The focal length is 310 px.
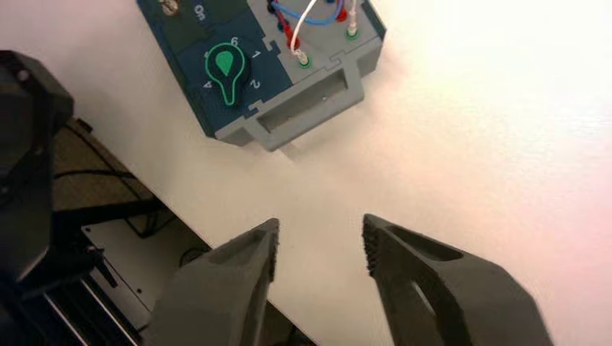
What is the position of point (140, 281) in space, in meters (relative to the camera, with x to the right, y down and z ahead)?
(-0.289, 0.191, 0.539)

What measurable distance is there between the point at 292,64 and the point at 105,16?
0.326 m

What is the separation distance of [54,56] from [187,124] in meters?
0.240

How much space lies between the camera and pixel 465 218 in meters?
0.372

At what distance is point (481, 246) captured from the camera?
37.0cm

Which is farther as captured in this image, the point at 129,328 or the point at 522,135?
the point at 129,328

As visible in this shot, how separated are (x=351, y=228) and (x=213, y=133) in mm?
204

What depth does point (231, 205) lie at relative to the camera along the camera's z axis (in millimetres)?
417

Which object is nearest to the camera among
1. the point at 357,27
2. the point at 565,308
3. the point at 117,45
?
the point at 357,27

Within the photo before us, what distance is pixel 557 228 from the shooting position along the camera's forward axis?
35.6cm

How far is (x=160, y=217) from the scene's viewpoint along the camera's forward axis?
743mm

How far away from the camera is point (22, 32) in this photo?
1.522 ft

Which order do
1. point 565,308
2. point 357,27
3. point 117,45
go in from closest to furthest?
point 357,27
point 565,308
point 117,45

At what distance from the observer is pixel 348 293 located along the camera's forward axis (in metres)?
0.393

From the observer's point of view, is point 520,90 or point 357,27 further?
point 520,90

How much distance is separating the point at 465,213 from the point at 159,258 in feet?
1.879

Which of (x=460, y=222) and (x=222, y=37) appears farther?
(x=460, y=222)

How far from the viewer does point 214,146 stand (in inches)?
16.52

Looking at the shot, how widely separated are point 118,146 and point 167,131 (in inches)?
3.13

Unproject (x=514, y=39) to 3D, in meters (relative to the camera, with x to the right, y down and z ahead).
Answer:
(0.252, -0.162, 0.363)

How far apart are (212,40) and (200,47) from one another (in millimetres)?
15

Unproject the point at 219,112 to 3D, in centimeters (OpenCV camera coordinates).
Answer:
(-9.0, -6.6, 32.5)

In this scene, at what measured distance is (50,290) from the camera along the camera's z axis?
1.287ft
